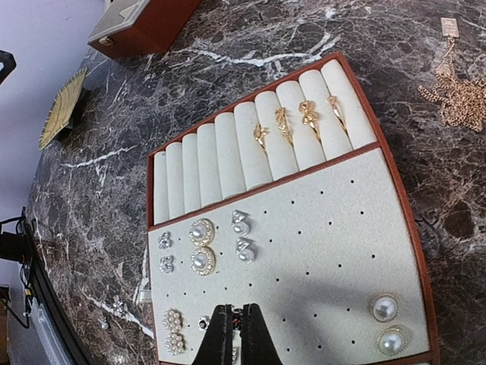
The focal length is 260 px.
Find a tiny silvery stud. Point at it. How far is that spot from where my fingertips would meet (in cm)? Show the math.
Where the fingertips would meet: pixel (236, 315), depth ~ 9.4 cm
Tiny silvery stud: pixel (240, 227), depth ~ 12.4 cm
Forward = object depth - fingertip depth = 12.4 - 9.4 = 3.0 cm
Right of the fingertips ~ 0.2 cm
Down from the fingertips ~ -3.1 cm
Total distance = sqrt(forward**2 + right**2 + down**2) = sqrt(3.0**2 + 0.2**2 + (-3.1)**2) = 4.3 cm
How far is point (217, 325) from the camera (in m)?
0.075
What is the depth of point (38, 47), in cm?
53.1
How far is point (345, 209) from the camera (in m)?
0.103
